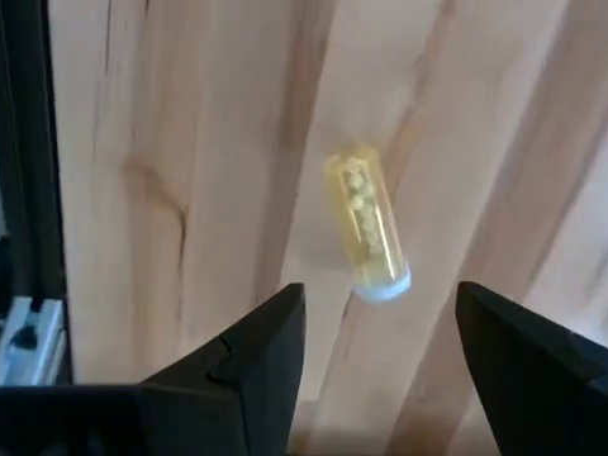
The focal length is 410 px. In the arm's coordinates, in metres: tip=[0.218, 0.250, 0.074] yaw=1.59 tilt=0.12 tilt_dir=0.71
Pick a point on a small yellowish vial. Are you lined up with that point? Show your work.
Small yellowish vial: pixel (366, 224)
Spot straight below the gripper: (359, 192)
Gap right in the image ≈ 0.004 m
Gap up in the image ≈ -0.017 m
Image right, in the arm's axes = (cos(yaw), sin(yaw)) = (cos(1.59), sin(1.59)) = (-0.019, 1.000)
Image up, in the arm's axes = (-sin(yaw), cos(yaw)) = (-1.000, -0.019)
Move = gap right × image right + gap up × image up = 0.004 × (-0.019, 1.000) + (-0.017) × (-1.000, -0.019) = (0.017, 0.004) m
New position = tip + move = (0.218, 0.250) + (0.017, 0.004) = (0.235, 0.254) m
Length of the move = √(0.017² + 0.004²) = 0.017 m
Lined up (within 0.02 m)? 0.017 < 0.02, so yes
